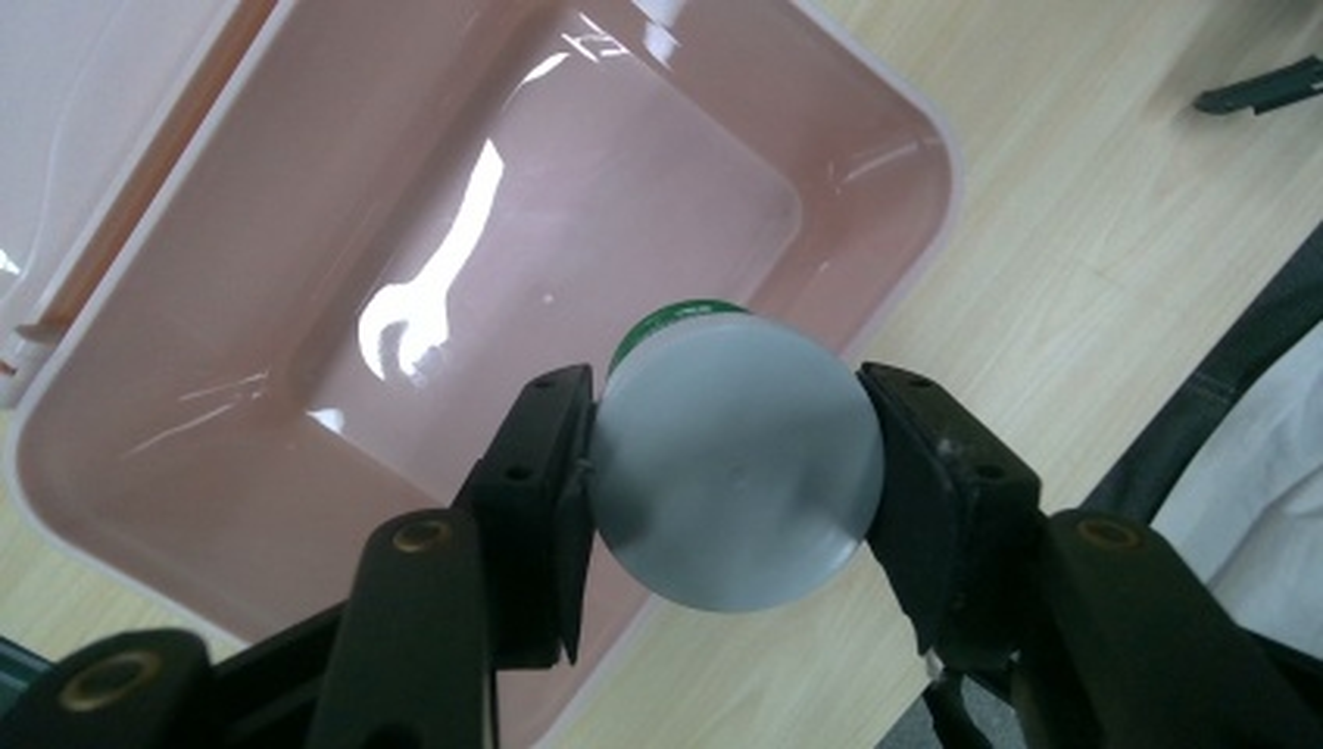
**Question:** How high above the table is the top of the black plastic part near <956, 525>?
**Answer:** Approx. 215 mm.

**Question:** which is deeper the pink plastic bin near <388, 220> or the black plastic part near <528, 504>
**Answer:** The pink plastic bin.

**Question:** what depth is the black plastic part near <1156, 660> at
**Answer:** Approx. 65 mm.

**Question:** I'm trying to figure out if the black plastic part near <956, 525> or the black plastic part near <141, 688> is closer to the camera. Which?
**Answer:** The black plastic part near <141, 688>.

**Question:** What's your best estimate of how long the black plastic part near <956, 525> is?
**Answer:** Approx. 41 mm.

